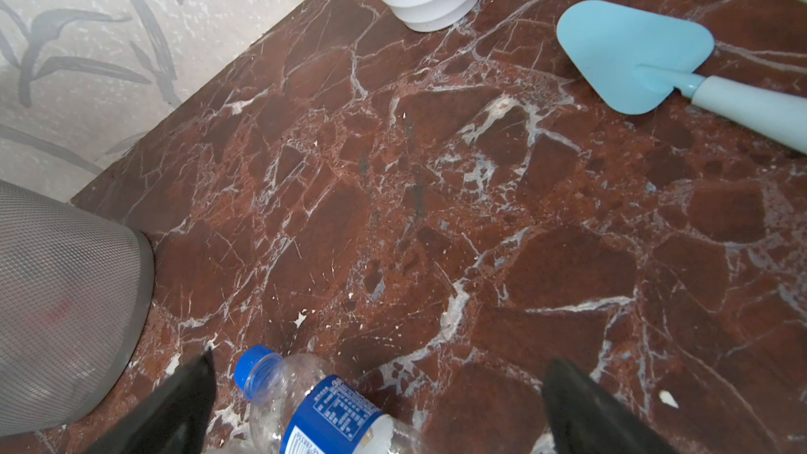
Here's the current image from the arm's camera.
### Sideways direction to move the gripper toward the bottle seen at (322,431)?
left

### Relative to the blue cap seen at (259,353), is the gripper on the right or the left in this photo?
right

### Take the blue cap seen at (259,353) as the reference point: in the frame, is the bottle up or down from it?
down

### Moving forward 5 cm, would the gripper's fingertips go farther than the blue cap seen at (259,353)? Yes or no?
no

